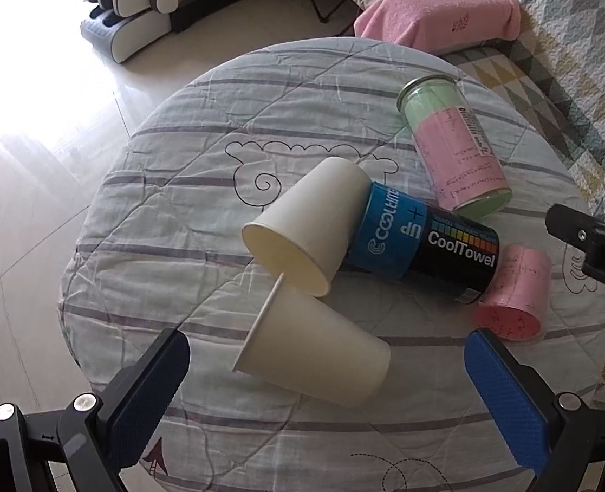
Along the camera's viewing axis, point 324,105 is 31.7 cm out.
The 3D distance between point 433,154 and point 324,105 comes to 12.3 cm.
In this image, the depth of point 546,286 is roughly 21.0 cm.
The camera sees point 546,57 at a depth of 78.1 cm.
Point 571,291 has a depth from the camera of 26.1 cm.
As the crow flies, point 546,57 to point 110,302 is 132.4 cm.
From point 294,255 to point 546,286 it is 19.7 cm.
